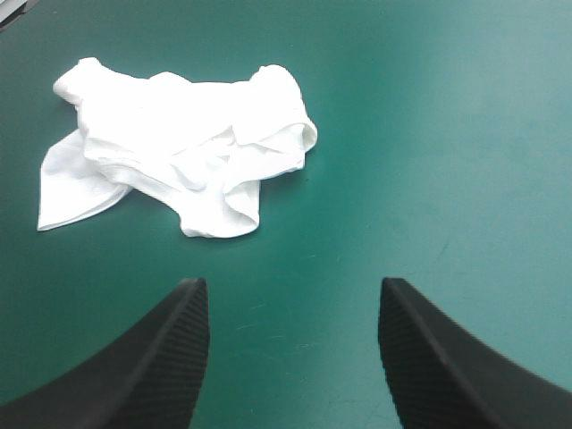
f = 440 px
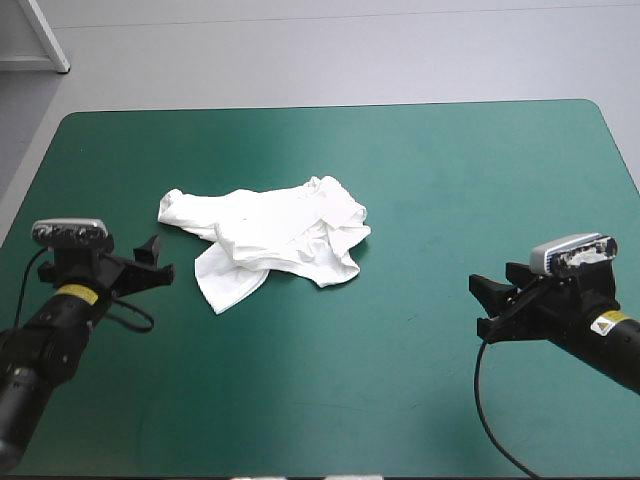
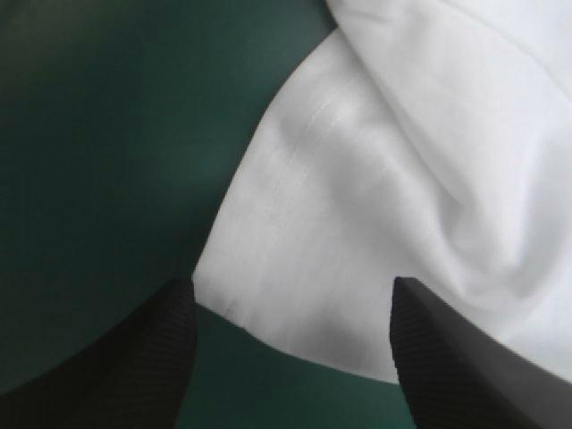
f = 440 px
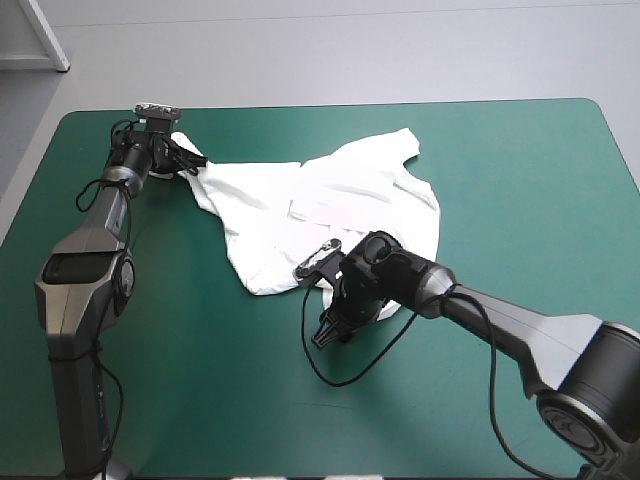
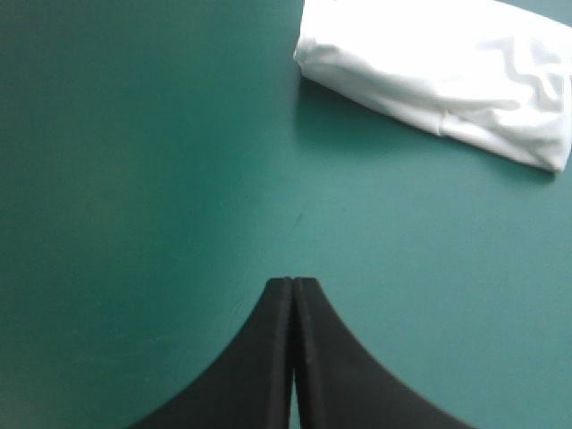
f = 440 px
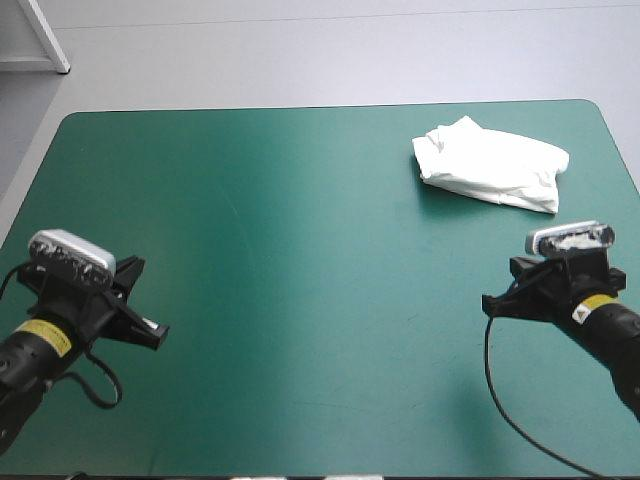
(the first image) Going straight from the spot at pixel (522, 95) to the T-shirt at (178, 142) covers 37.1 cm.
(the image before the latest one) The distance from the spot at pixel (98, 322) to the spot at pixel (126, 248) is 5.9 cm.
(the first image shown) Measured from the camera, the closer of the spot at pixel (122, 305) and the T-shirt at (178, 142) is the spot at pixel (122, 305).
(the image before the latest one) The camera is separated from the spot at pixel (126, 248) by 35.4 cm.
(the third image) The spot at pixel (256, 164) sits 14.0 cm from the camera.
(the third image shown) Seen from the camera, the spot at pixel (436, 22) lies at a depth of 13.1 cm.
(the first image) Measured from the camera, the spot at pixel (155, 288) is 40.9 cm away.
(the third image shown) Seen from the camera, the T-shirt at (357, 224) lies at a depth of 14.3 cm.
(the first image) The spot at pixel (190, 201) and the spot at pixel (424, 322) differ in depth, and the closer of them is the spot at pixel (424, 322).
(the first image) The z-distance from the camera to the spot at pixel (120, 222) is 46.7 cm.
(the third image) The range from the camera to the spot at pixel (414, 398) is 10.4 cm.
